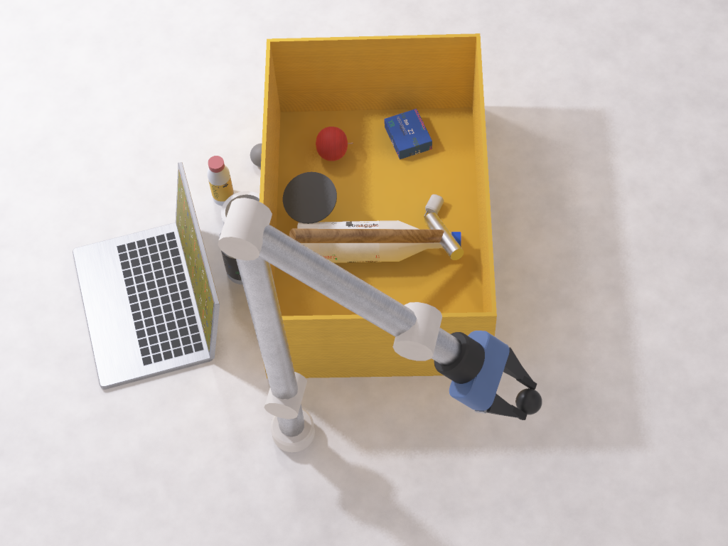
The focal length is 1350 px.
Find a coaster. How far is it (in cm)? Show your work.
Pixel: (309, 197)
Endpoints: (283, 197), (336, 197)
Size in the image = 336 - 283 = 53 px
Real size ≈ 10.1 cm
Distance from the camera = focal length × real size / size in the image = 1350 × 10.1 / 53 = 257.3 cm
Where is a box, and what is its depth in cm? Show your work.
Pixel: (408, 134)
Endpoints: (398, 113), (417, 153)
Size in the image = √((417 - 398)² + (153 - 113)²) = 44 px
Real size ≈ 9.2 cm
Distance from the camera = focal length × real size / size in the image = 1350 × 9.2 / 44 = 282.3 cm
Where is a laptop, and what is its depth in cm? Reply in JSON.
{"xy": [150, 298], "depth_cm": 249.3}
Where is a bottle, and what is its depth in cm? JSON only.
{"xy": [219, 180], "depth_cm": 253.4}
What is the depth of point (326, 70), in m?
2.597
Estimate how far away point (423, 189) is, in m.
2.605
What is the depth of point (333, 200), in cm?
249.6
